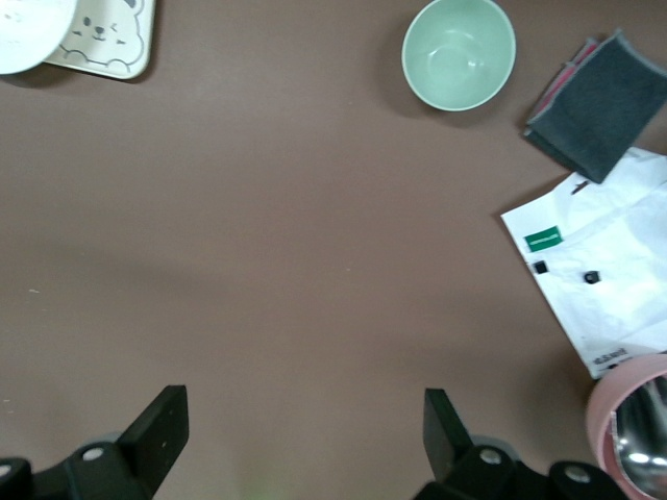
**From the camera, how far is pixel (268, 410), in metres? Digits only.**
0.591

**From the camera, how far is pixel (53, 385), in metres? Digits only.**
0.611

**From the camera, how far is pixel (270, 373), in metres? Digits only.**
0.580

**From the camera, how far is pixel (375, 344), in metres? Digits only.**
0.559

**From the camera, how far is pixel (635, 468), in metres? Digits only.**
0.477

